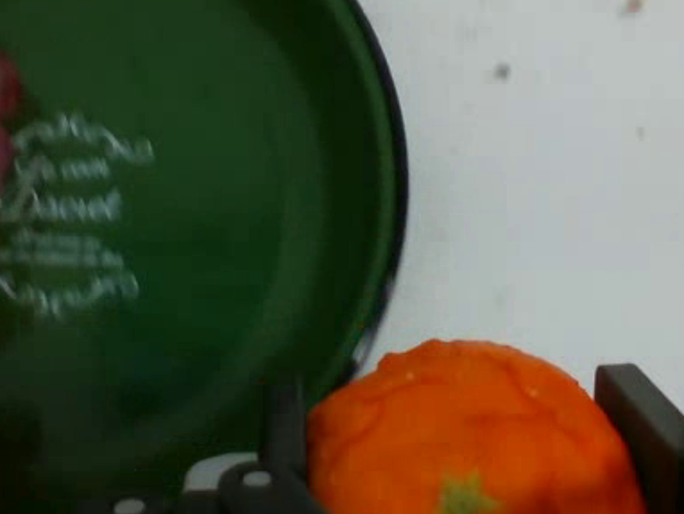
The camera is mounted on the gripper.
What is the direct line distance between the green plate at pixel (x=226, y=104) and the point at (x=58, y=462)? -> ~12.3 cm.
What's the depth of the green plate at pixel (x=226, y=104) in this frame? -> ~34.4 cm.
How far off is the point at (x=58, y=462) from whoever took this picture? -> ~32.2 cm.
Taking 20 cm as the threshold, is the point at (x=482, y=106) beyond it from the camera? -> Yes.
